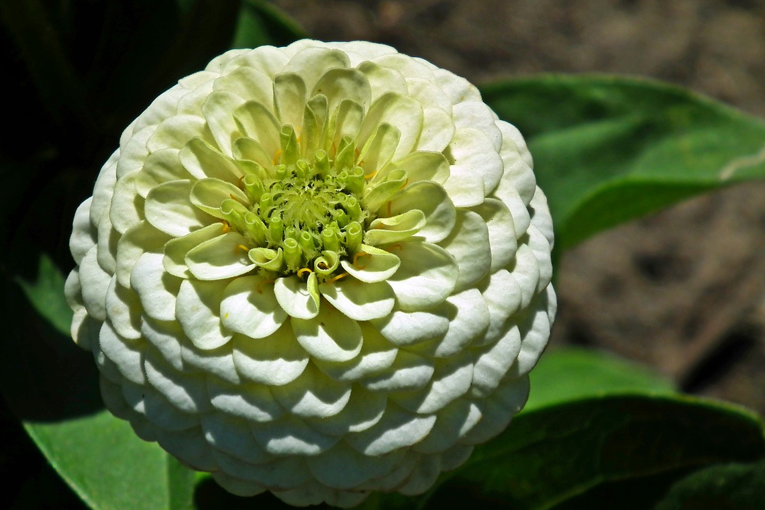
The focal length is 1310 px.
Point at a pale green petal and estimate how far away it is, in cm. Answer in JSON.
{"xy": [292, 437], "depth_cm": 18.8}
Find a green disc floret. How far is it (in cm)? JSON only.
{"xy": [303, 211], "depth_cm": 20.1}
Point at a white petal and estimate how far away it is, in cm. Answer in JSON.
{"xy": [313, 394], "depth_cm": 18.7}
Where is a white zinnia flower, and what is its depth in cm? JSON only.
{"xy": [317, 273], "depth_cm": 19.7}
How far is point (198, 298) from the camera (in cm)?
18.9
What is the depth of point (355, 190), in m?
0.201
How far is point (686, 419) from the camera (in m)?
0.249
